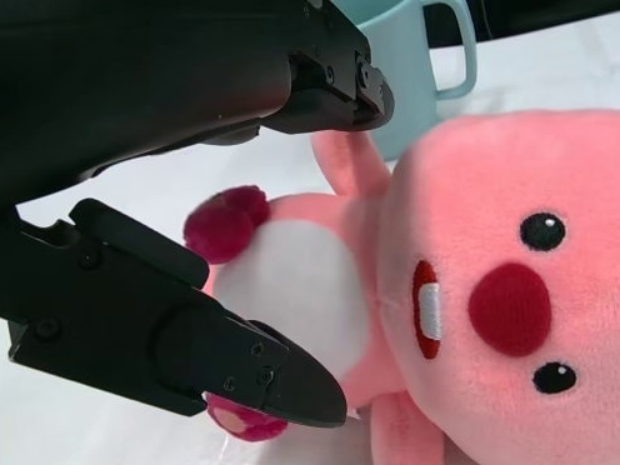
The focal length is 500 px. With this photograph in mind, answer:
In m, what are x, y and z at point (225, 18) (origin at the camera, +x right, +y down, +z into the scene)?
(-0.013, -0.033, 0.076)

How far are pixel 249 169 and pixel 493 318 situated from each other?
0.995 ft

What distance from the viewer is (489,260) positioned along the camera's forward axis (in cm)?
13.1

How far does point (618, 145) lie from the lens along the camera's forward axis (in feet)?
0.455

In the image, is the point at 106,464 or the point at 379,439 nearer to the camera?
the point at 379,439

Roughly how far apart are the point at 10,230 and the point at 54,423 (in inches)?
9.49

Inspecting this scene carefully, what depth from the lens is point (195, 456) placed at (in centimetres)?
22.6

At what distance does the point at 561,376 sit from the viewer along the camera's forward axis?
12.6 cm

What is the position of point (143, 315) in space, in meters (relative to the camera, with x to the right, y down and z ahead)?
(-0.031, 0.015, 0.090)

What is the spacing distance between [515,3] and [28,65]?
0.793 m

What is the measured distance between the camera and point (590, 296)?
0.122 m

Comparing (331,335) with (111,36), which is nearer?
(111,36)

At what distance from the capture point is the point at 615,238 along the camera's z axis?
12.4 cm

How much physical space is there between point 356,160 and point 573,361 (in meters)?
0.102

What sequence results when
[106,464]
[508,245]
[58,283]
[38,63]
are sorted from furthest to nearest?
1. [106,464]
2. [508,245]
3. [58,283]
4. [38,63]

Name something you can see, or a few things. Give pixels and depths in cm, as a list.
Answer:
- cup (393, 24): 28.8 cm

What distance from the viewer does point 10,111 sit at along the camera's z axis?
5.5cm

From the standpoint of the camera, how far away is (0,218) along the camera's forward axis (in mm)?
73
